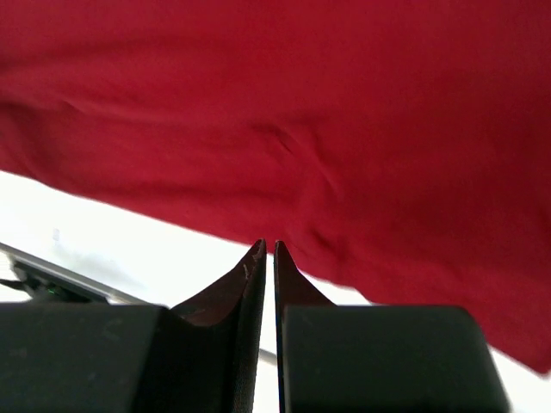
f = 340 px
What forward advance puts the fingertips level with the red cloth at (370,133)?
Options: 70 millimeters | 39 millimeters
70 millimeters
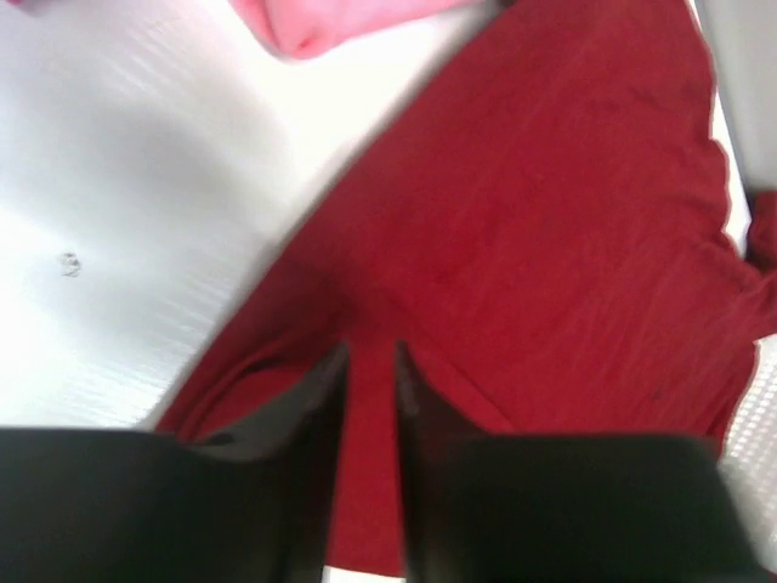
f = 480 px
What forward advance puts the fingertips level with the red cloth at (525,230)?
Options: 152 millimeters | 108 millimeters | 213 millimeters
108 millimeters
